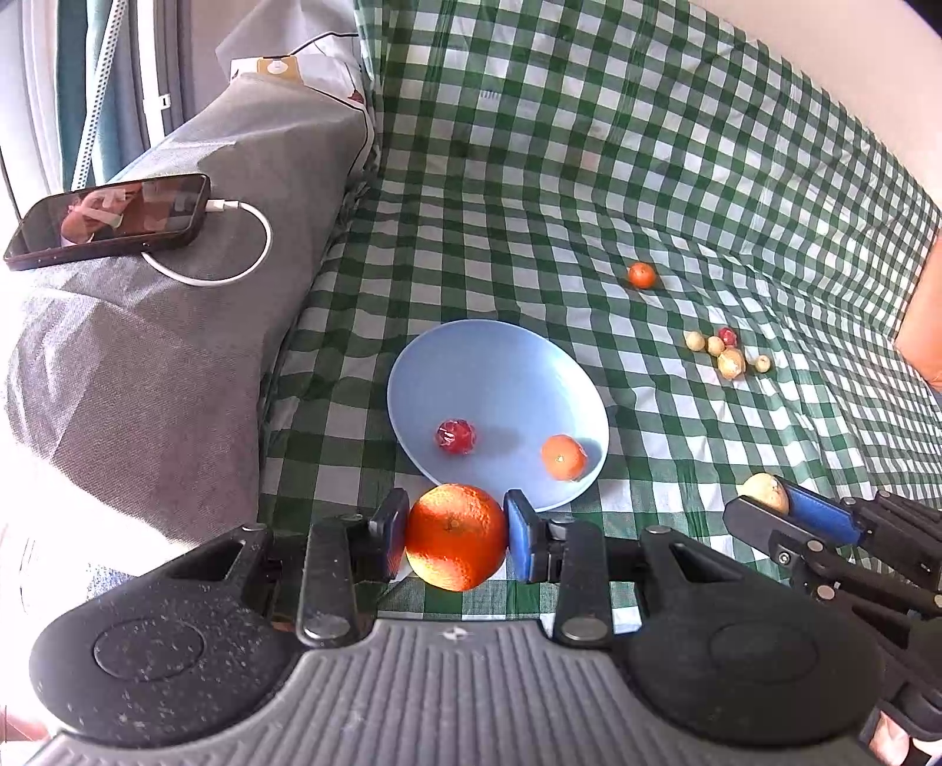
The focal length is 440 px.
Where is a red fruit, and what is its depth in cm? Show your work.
Location: (455, 436)
Opposite edges: (434, 437), (477, 437)
Span in the image = 477 − 434 = 43 px
Actual span ≈ 3.3 cm
Depth = focal length × actual span ÷ span in the image = 440 × 3.3 ÷ 43 = 33.8 cm
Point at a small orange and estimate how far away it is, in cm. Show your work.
Location: (564, 457)
Opposite edges: (564, 435), (564, 481)
Span in the image = 481 − 435 = 46 px
Actual span ≈ 3.7 cm
Depth = focal length × actual span ÷ span in the image = 440 × 3.7 ÷ 46 = 35.4 cm
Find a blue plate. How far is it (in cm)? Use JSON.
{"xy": [495, 377], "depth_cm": 40.0}
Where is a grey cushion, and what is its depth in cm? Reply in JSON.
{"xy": [177, 330], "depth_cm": 20.8}
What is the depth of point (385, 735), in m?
0.039
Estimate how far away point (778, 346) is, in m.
0.545
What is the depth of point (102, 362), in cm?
16.9
